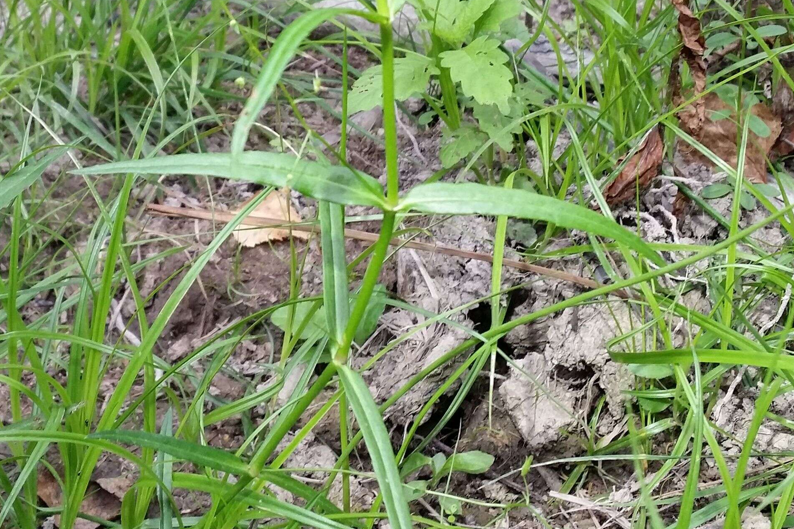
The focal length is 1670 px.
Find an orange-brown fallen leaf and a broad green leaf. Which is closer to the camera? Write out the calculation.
Orange-brown fallen leaf: at (727, 133), depth ≈ 77.6 cm
Broad green leaf: at (257, 174), depth ≈ 51.5 cm
Comparison: 51.5 < 77.6
Closer to the camera: broad green leaf
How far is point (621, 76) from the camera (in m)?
0.797
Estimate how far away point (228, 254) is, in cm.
81.9
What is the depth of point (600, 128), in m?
0.793
